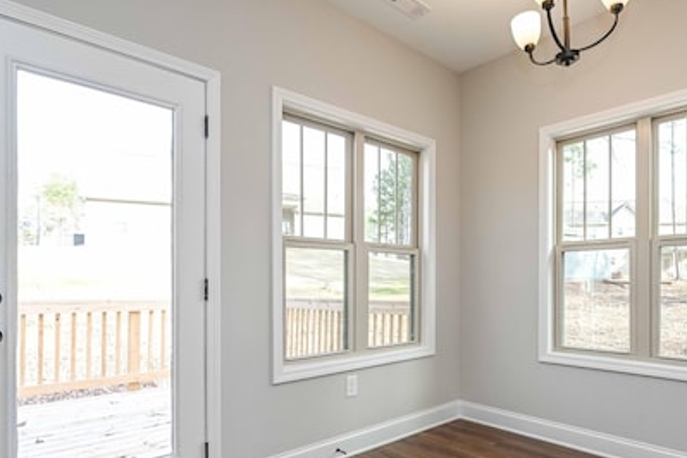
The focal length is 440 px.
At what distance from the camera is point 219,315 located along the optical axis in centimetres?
251

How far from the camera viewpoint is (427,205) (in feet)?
11.9

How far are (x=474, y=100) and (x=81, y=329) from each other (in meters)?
3.23

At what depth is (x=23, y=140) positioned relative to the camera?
2.16 metres

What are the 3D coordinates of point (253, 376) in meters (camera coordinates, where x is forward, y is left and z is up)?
(2.61, 0.49, -0.87)

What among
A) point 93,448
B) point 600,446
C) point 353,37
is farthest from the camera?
point 353,37

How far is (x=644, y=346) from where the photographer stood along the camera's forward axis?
8.39 feet

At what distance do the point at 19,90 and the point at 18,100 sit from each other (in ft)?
0.15

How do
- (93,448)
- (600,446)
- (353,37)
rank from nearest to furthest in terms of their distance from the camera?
(93,448) < (600,446) < (353,37)

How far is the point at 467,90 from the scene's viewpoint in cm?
387

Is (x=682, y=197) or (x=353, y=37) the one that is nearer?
(x=682, y=197)

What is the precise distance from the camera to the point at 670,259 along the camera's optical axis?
253 centimetres

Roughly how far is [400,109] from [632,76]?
1.63m

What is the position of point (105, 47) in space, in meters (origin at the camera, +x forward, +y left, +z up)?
(2.36, 1.05, 0.82)

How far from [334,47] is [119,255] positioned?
1890 millimetres

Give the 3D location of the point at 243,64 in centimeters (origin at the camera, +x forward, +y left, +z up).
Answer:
(277, 53, 92)

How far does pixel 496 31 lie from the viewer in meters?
3.28

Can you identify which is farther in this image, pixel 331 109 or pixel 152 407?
pixel 331 109

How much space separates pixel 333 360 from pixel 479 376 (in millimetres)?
1358

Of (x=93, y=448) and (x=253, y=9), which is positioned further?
(x=253, y=9)

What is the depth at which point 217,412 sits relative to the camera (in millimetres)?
2447

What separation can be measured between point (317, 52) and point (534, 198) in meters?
1.86

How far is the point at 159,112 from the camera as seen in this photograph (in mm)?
2497
